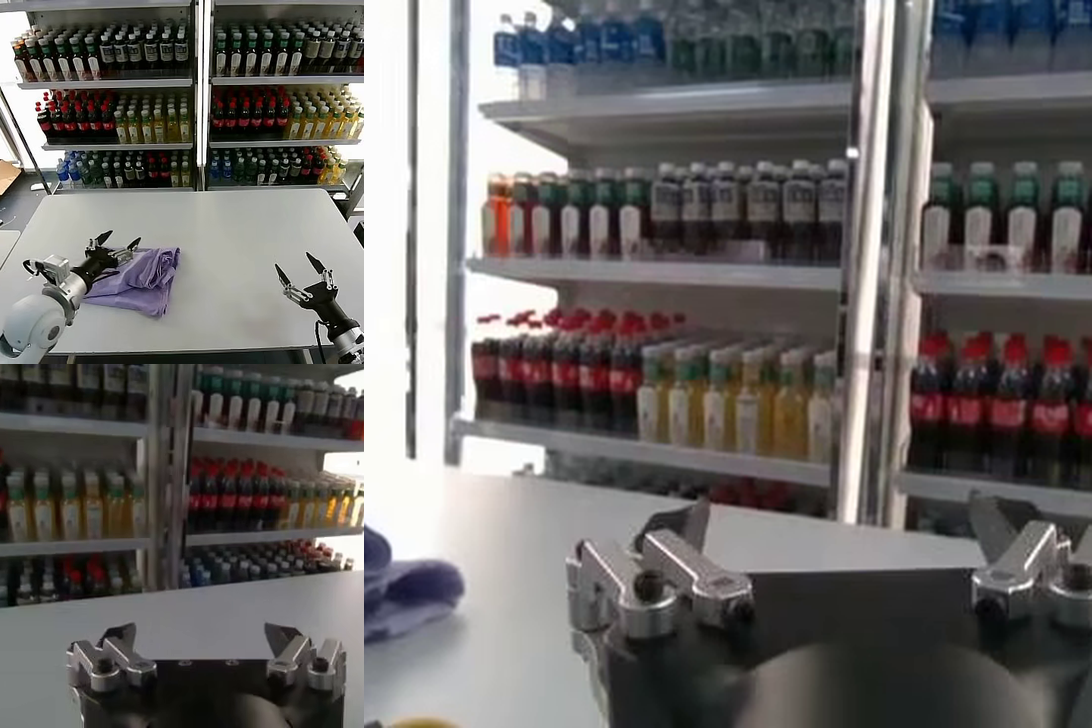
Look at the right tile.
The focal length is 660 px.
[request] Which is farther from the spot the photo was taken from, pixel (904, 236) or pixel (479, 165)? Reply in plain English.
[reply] The farther one is pixel (479, 165).
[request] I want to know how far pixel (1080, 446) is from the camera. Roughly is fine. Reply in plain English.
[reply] It's roughly 40in from the lens.
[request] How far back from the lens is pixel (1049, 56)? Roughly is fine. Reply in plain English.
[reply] 42in from the camera.
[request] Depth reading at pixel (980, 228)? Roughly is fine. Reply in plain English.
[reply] Its depth is about 43in.
